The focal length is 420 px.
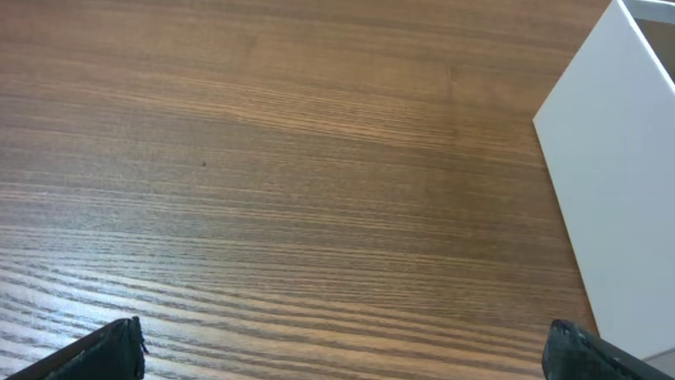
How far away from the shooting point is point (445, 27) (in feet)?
1.27

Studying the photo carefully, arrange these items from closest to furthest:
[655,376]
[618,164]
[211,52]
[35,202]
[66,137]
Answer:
[655,376] < [618,164] < [35,202] < [66,137] < [211,52]

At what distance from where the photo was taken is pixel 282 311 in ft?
0.71

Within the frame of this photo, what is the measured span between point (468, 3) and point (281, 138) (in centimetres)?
26.7

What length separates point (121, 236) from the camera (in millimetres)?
231

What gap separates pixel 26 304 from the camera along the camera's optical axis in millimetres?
204

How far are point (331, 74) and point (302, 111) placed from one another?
0.05m

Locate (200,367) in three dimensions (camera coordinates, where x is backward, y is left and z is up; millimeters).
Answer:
(-196, 64, -83)

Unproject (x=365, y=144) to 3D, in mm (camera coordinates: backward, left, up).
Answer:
(-288, -19, 31)

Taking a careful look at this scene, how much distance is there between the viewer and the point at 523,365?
21.0cm

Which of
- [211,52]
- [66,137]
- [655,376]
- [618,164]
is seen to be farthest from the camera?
[211,52]

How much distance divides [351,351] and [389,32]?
0.914ft

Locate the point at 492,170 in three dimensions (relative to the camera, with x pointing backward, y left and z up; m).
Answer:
(-0.287, -0.107, 0.013)

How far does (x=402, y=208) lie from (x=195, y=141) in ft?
0.46

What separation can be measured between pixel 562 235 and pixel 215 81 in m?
0.26

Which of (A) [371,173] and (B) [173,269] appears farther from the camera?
(A) [371,173]

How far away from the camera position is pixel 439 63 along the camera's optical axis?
35.2 centimetres

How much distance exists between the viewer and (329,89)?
31.9 centimetres

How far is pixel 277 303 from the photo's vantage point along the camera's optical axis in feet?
0.71

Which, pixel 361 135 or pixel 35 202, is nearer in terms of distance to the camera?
pixel 35 202

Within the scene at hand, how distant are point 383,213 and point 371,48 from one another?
168 mm

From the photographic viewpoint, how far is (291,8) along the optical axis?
38.1 cm

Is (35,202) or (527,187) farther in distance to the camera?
(527,187)
